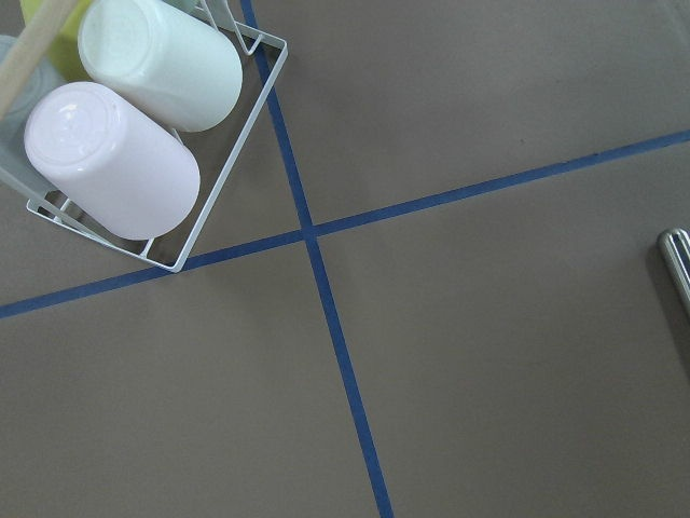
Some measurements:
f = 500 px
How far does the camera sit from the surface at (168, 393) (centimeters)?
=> ~38.5 centimeters
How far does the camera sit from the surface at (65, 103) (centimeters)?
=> ~26.5 centimeters
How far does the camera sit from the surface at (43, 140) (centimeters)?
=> ~26.0 centimeters
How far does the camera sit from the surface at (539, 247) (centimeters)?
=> ~42.4 centimeters
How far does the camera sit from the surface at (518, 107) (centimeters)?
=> ~45.4 centimeters
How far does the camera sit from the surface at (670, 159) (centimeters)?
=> ~44.8 centimeters
